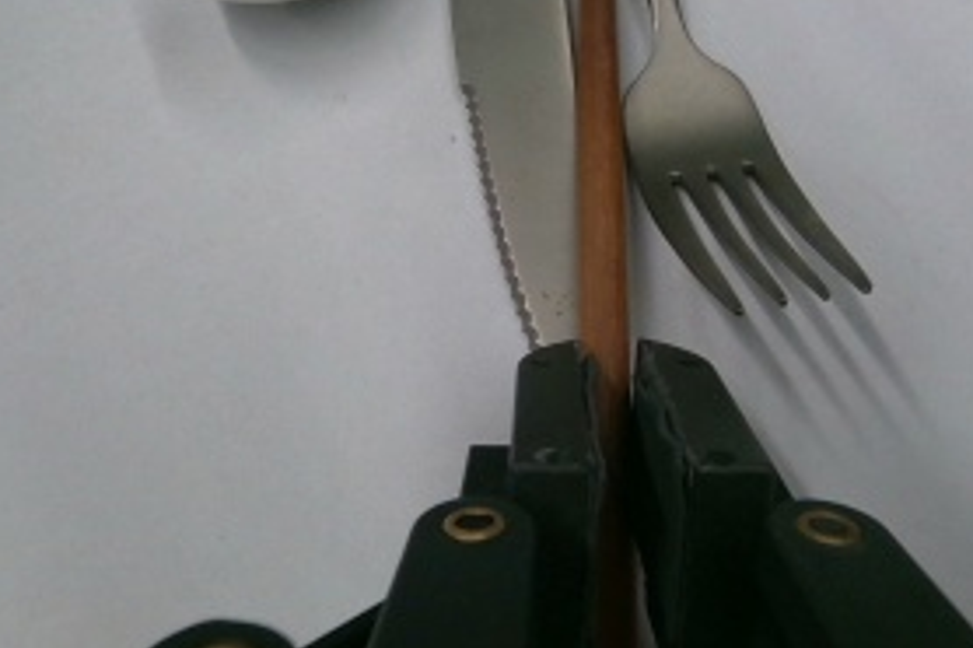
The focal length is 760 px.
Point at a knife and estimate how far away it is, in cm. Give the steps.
Pixel: (509, 5)
Opposite edges: (477, 139), (572, 130)
Apparent size = sqrt((572 - 477)**2 + (139 - 130)**2) = 95 px
Physical size ~ 1.6 cm
Depth = focal length * physical size / apparent size = 760 * 1.6 / 95 = 12.8 cm
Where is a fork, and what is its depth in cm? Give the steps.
Pixel: (698, 141)
Opposite edges: (634, 178), (754, 107)
Apparent size = sqrt((754 - 634)**2 + (178 - 107)**2) = 139 px
Physical size ~ 2.4 cm
Depth = focal length * physical size / apparent size = 760 * 2.4 / 139 = 13.1 cm
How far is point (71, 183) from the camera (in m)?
0.135
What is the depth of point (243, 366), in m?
0.121
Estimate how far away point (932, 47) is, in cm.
13.3
